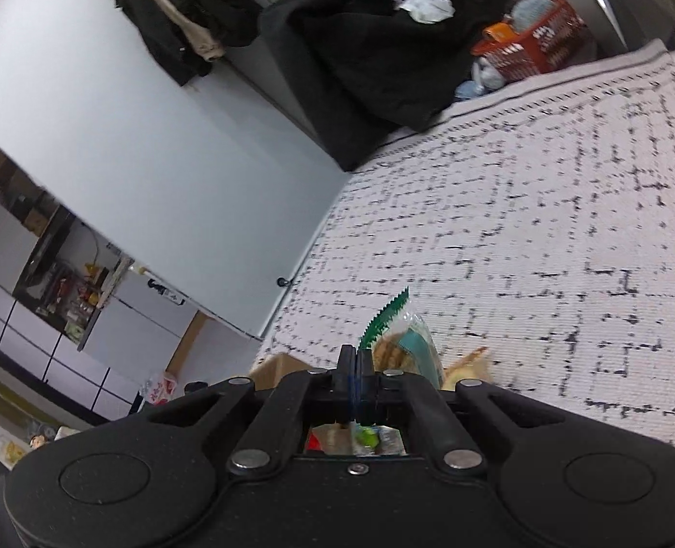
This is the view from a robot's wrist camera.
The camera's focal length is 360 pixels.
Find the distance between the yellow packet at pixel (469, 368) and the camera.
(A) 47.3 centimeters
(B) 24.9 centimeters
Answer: (B) 24.9 centimeters
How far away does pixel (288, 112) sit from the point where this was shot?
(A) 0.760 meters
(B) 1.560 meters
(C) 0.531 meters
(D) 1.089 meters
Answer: (B) 1.560 meters
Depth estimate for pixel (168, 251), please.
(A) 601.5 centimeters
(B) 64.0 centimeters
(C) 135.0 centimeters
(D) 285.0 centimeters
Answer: (C) 135.0 centimeters
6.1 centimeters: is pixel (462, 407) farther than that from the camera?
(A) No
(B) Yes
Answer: (B) Yes
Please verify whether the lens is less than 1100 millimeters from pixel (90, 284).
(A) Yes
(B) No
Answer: (B) No
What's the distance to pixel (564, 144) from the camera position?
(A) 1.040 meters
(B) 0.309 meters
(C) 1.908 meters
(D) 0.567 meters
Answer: (B) 0.309 meters
